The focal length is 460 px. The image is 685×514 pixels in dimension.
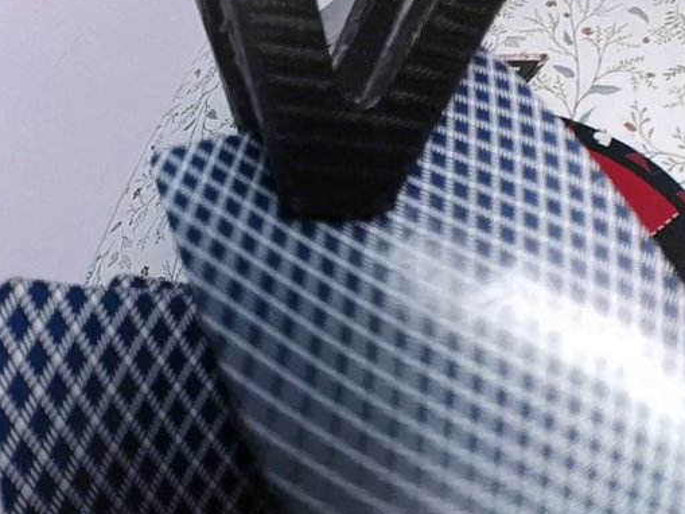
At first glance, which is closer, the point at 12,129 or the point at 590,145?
the point at 590,145

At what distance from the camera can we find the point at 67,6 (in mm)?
490

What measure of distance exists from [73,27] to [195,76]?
210 millimetres

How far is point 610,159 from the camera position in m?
0.300

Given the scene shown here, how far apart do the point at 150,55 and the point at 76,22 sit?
0.134m

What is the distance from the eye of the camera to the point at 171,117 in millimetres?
640

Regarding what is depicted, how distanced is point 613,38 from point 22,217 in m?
0.698

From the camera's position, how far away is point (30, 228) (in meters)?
0.507

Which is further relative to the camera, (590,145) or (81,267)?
(81,267)

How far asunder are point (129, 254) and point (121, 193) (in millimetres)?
127

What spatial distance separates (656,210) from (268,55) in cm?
32.0

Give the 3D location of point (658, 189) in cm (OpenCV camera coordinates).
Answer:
(22.7, -4.9, 27.4)

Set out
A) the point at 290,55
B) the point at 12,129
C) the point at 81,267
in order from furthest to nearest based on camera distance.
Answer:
the point at 81,267 > the point at 12,129 > the point at 290,55

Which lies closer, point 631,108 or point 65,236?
point 631,108

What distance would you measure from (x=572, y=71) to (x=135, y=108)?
580 mm

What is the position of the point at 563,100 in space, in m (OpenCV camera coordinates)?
(0.186, -0.130, 0.340)

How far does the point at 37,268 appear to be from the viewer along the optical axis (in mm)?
522

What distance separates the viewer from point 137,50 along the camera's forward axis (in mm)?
598

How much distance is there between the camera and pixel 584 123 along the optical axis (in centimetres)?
32.4

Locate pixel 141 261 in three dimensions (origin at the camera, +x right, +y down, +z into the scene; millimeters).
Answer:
(-247, 5, 528)

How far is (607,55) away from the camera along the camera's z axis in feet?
1.095

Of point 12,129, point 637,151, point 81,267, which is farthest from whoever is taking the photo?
point 81,267

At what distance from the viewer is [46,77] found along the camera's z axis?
1.607 ft
